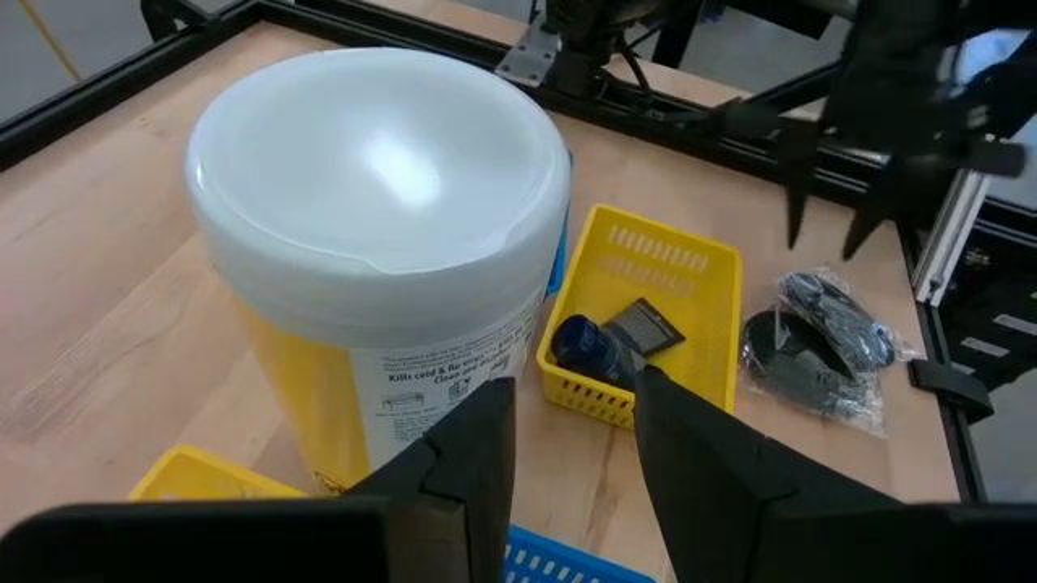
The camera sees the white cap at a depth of 13.9 cm.
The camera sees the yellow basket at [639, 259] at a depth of 39.7 cm.
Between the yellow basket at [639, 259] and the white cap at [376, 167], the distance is 28.8 cm.
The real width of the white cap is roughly 9.4 cm.
